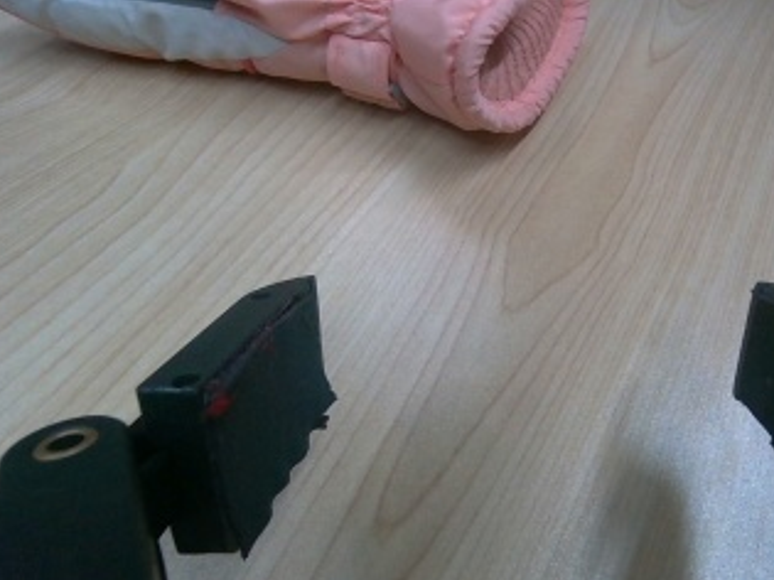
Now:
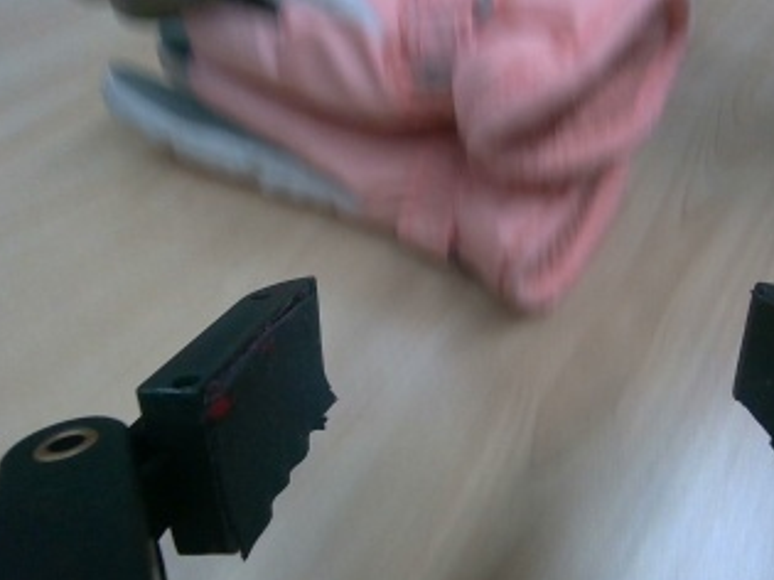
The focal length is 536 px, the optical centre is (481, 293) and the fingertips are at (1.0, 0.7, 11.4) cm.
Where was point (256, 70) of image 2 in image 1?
out of view
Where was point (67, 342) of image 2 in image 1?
out of view
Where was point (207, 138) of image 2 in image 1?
[91, 2]
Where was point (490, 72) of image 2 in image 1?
out of view
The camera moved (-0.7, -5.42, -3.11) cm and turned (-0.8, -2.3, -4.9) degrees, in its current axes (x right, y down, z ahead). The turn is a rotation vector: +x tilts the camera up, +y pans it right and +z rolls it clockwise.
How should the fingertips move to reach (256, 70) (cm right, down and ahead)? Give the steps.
Match in image 1: out of view, so can't triangulate
Depth by eye ≈ 20.4 cm
Right of the camera ≈ -8.7 cm
Down from the camera ≈ -8.6 cm
From the fingertips = (right, down, depth) - fingertips = (-8.7, -8.6, 20.4) - (1.0, 0.7, 11.4) = (-9.7, -9.3, 9.0) cm
Would the fingertips close on that exact spot? no
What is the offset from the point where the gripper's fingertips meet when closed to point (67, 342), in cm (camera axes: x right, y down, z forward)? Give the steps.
Match in image 1: out of view, so can't triangulate
Depth by eye ≈ 18.9 cm
Right of the camera ≈ -14.8 cm
Down from the camera ≈ 1.8 cm
From the fingertips = (right, down, depth) - fingertips = (-14.8, 1.8, 18.9) - (1.0, 0.7, 11.4) = (-15.8, 1.1, 7.5) cm
Would the fingertips close on that exact spot? no
